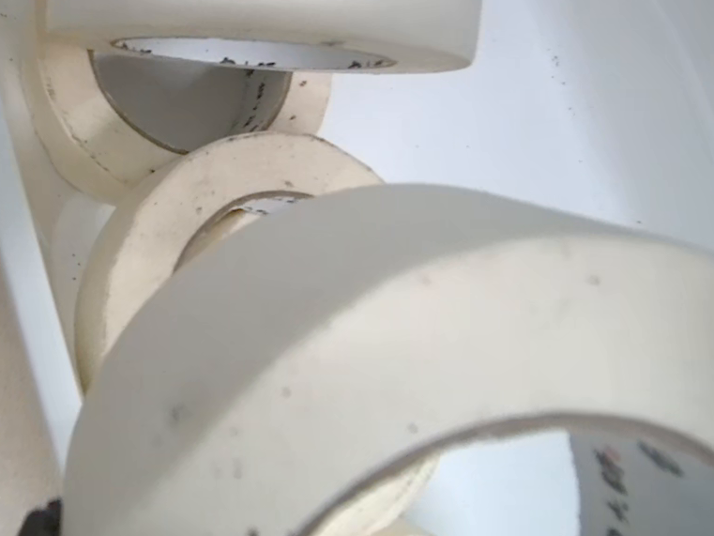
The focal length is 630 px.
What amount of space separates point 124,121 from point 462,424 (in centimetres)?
16.9

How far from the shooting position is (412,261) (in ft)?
0.235

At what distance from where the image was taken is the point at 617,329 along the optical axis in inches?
3.22

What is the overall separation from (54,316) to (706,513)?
0.116 m

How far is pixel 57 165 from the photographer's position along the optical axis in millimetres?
212

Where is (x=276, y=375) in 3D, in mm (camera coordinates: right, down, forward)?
(-9, 10, 66)

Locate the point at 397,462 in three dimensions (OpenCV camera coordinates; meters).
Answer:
(0.003, 0.019, 0.073)

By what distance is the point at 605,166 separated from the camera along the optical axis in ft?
1.244

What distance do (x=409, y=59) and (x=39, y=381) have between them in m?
0.113

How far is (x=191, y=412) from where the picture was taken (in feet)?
0.224

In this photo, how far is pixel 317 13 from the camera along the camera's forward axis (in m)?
0.130

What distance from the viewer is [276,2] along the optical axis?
0.126 meters

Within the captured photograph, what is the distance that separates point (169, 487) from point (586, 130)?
0.346m

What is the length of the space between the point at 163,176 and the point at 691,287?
0.120 meters

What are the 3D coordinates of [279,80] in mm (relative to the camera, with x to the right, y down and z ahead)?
(-29, -66, 235)

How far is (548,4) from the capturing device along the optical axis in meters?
0.361

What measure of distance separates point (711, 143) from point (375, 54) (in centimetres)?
24.6

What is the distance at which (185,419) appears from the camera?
6.8 cm
